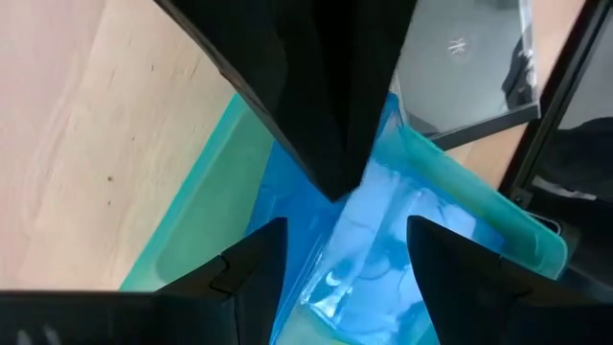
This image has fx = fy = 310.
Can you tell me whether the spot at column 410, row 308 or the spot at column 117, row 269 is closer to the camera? spot at column 117, row 269
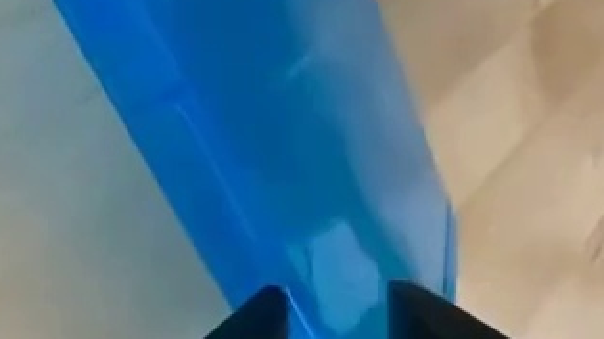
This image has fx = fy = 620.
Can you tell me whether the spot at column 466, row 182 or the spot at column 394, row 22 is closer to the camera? spot at column 394, row 22
